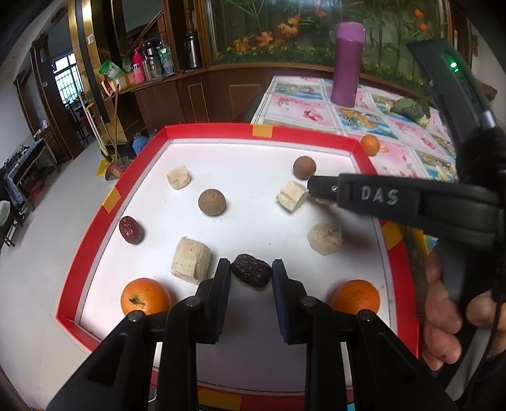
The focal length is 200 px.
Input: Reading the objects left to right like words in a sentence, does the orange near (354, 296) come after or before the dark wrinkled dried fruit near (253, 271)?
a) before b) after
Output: b
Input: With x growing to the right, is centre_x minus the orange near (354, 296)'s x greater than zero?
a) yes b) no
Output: b
